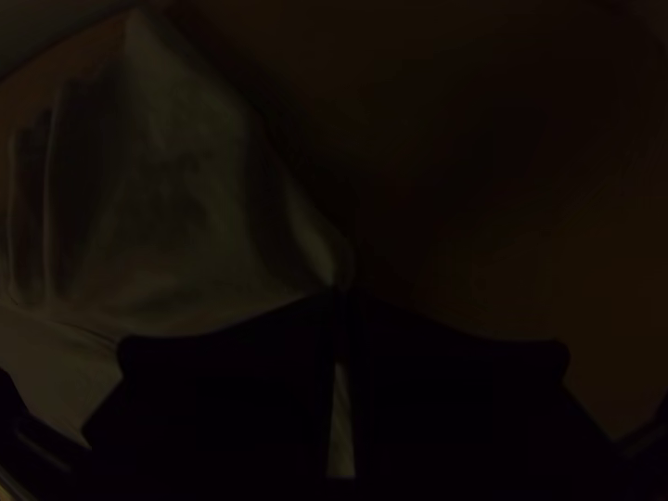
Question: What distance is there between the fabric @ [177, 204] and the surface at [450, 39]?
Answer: 0.145 m.

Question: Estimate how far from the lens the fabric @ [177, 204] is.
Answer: 0.114 m.

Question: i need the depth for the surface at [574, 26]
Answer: 0.118 m.

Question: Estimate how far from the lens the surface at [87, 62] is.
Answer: 0.104 m.

